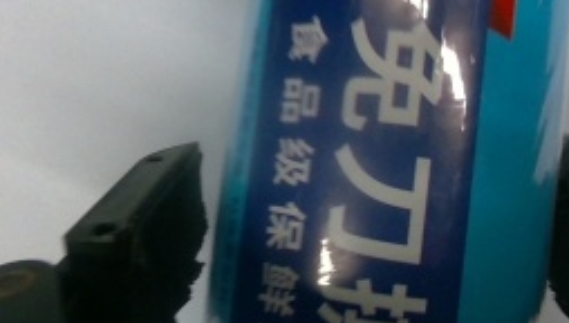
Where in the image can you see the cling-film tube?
[390,164]

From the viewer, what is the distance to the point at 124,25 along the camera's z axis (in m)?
0.12

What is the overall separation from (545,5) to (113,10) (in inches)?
4.02

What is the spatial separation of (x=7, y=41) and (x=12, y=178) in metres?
0.03

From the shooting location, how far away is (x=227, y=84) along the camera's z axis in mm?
123

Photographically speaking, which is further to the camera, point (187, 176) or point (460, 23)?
point (187, 176)

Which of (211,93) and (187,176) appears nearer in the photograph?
(187,176)

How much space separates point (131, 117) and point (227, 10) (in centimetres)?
3.6

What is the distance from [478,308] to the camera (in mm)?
54

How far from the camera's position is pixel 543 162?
2.34 inches

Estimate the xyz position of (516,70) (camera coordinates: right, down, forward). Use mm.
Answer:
(27, -11, 55)

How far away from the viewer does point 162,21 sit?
12.3 cm

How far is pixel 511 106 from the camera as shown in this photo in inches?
2.16

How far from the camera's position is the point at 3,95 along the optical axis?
12.5 centimetres

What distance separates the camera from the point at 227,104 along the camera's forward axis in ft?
0.40

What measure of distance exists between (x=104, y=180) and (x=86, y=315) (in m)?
0.06

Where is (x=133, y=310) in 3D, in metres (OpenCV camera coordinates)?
(-0.020, 0.020, 0.068)

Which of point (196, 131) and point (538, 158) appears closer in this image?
point (538, 158)
